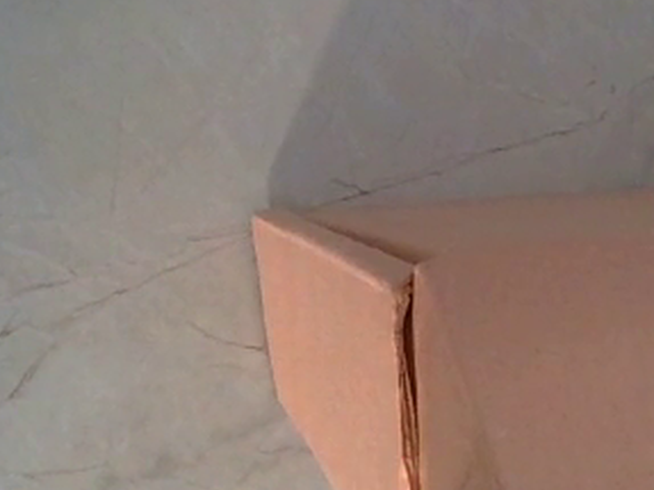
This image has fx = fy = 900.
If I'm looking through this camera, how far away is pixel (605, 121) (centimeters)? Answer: Around 20.5 centimeters
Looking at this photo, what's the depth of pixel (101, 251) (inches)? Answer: Around 7.3 inches
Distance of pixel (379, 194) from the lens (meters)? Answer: Around 0.195 meters
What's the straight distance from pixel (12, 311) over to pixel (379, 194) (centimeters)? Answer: Around 7.7 centimeters
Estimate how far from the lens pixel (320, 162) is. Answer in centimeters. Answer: Around 19.2 centimeters
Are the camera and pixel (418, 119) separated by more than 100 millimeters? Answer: Yep
